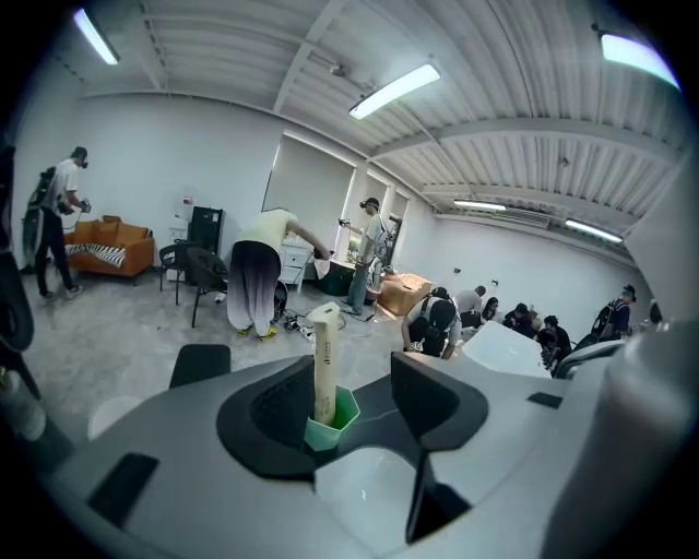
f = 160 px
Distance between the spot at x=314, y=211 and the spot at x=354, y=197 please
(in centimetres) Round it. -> 91
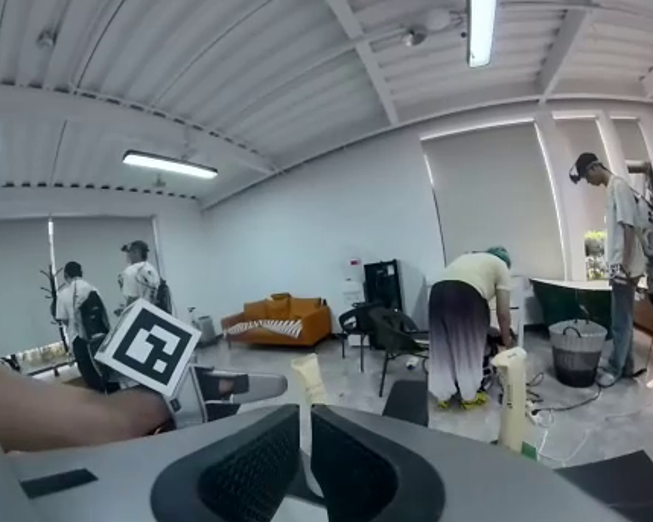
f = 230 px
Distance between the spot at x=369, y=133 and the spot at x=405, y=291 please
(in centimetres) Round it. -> 200
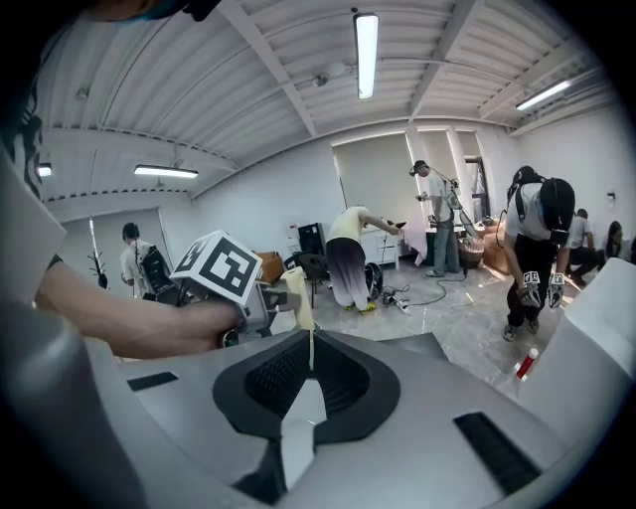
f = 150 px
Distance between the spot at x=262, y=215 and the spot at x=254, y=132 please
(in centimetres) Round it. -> 160
